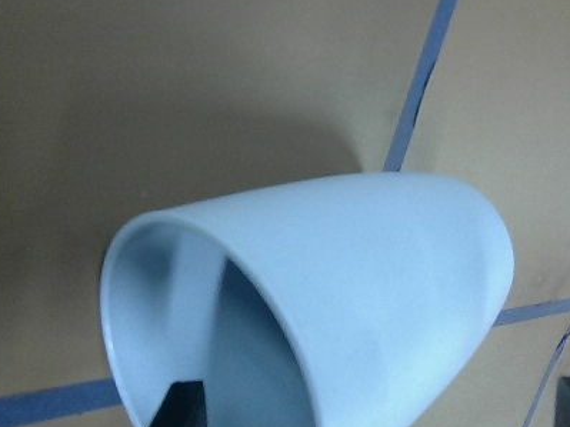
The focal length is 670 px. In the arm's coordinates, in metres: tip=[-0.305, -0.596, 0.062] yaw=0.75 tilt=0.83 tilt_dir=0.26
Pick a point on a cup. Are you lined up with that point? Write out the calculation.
Cup: at (326, 303)
Going straight down, the gripper lands at: (381, 397)
Offset right in the image: about -0.014 m
Offset up in the image: about 0.035 m
Image right, in the arm's axes = (cos(yaw), sin(yaw)) = (cos(0.75), sin(0.75)) = (0.732, 0.682)
Image up, in the arm's axes = (-sin(yaw), cos(yaw)) = (-0.682, 0.732)
Move = offset right * image right + offset up * image up = -0.014 * (0.732, 0.682) + 0.035 * (-0.682, 0.732) = (-0.034, 0.016) m
Goal = tip + move = (-0.305, -0.596) + (-0.034, 0.016) = (-0.339, -0.580) m
Distance to move = sqrt((-0.034)^2 + 0.016^2) = 0.038 m
Lined up (within 0.02 m)? 0.038 >= 0.02, so no
